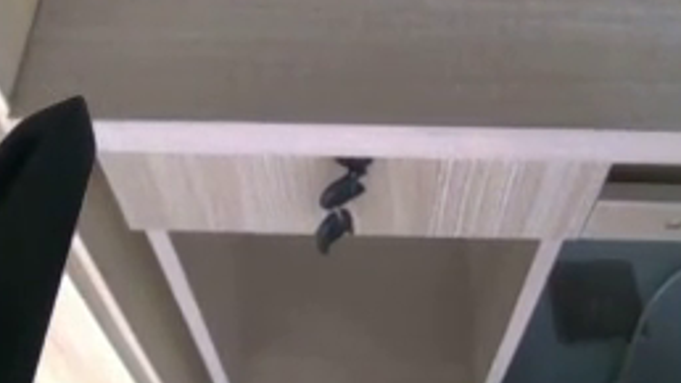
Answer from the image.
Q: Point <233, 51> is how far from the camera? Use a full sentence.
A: The camera sees point <233, 51> at a depth of 0.451 m.
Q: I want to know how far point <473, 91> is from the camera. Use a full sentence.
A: The z-distance from the camera to point <473, 91> is 0.437 m.
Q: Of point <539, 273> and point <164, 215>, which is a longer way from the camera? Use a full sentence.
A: Of the two, point <539, 273> and point <164, 215>, the farther is point <539, 273>.
